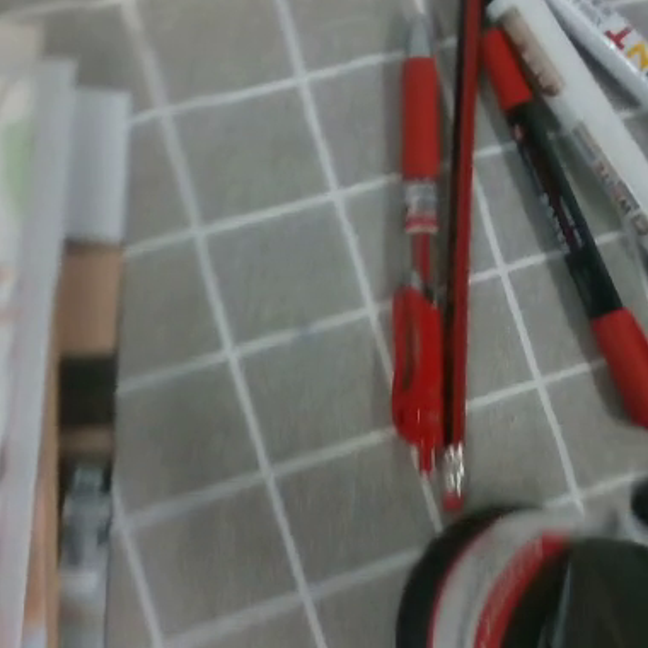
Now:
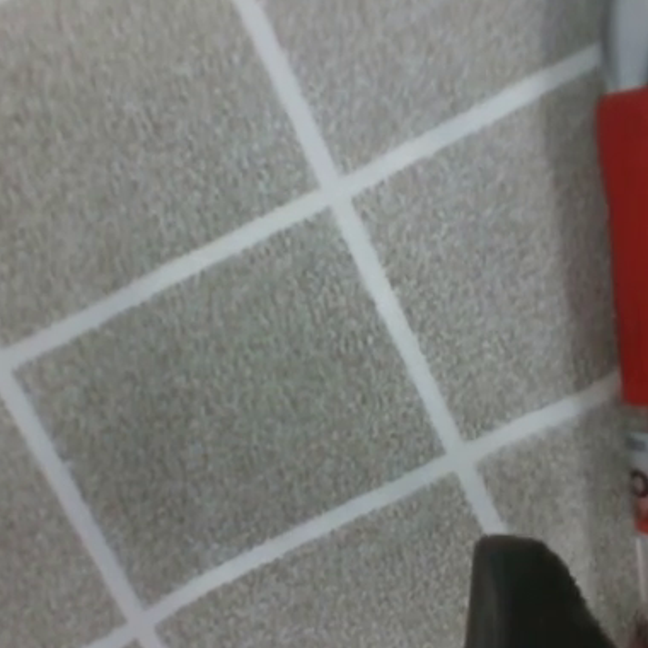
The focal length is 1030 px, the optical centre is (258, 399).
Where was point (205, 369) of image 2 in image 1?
[242, 133]
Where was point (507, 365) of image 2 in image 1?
[359, 161]
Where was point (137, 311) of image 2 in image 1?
[220, 105]
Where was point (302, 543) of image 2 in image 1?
[270, 211]
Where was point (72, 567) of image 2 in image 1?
[176, 199]
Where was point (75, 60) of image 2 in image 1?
[214, 12]
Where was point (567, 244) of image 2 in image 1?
[386, 117]
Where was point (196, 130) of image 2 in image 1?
[254, 45]
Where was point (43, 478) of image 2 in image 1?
[172, 161]
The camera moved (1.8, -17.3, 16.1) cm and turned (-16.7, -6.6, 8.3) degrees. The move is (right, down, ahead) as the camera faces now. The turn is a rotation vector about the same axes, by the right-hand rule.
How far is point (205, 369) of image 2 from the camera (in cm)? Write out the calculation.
In image 1: (242, 133)
Lens distortion: small
Without the rotation = (242, 133) rotated by (16.7, 6.6, -8.3) degrees = (300, -228)
Disparity in y = -228 - 369 = -597 px
Pixels from centre = -228 - 399 = -627 px
Depth = (focal length * move down - pixels from centre * move ahead) / disparity = (1030 * (-17.3) - (-627) * 16.1) / (-597) = (-17819 - (-10094.7)) / (-597) = -7724.3 / (-597) = 12.9 cm
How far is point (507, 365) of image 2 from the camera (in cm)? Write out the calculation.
In image 1: (359, 161)
Lens distortion: small
Without the rotation = (359, 161) rotated by (16.7, 6.6, -8.3) degrees = (437, -220)
Disparity in y = -220 - 365 = -585 px
Pixels from centre = -220 - 399 = -619 px
Depth = (focal length * move down - pixels from centre * move ahead) / disparity = (1030 * (-17.3) - (-619) * 16.1) / (-585) = (-17819 - (-9965.9)) / (-585) = -7853.1 / (-585) = 13.4 cm
